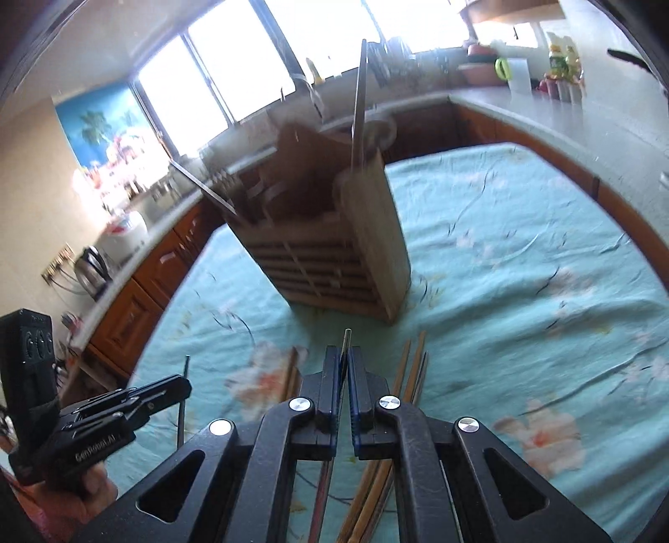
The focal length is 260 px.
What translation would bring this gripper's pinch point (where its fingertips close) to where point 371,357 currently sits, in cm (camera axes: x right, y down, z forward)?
(2.7, 2.5, 8.7)

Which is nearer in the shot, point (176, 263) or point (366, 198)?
point (366, 198)

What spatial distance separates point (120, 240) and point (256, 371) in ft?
3.934

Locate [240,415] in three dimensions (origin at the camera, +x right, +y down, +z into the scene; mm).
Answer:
(-98, 127, 218)

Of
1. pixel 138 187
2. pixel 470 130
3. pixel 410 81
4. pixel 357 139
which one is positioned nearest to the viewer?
pixel 357 139

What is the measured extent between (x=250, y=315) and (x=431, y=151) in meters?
1.123

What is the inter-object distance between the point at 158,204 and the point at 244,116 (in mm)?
955

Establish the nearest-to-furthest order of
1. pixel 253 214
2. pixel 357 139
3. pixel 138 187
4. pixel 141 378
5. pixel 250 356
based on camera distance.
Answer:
pixel 357 139 < pixel 253 214 < pixel 250 356 < pixel 141 378 < pixel 138 187

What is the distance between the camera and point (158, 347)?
1.195 ft

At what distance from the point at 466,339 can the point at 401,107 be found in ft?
3.670

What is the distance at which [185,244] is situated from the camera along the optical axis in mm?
1168

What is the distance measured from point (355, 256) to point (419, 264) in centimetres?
11.4

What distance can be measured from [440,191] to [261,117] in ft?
5.437

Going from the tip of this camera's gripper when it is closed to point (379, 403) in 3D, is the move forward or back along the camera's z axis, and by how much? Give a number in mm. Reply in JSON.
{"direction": "back", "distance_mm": 53}

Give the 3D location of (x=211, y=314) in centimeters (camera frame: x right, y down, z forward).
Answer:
(-19.9, 4.3, 36.6)

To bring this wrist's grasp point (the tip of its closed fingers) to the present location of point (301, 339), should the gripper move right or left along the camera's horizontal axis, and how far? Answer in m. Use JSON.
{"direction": "left", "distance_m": 0.041}

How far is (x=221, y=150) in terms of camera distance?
5.385 ft

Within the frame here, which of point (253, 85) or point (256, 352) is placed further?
point (253, 85)

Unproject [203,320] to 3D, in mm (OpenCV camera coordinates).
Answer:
(-214, 54, 362)

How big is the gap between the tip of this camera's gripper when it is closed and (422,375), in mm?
90

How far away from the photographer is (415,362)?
195mm

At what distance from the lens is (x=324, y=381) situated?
0.089 meters

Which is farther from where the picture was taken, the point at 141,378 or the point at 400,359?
the point at 141,378

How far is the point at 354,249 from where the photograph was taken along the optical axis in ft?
0.591

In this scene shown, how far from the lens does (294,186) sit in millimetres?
202

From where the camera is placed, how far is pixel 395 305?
23.2 cm

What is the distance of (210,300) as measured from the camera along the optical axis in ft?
1.296
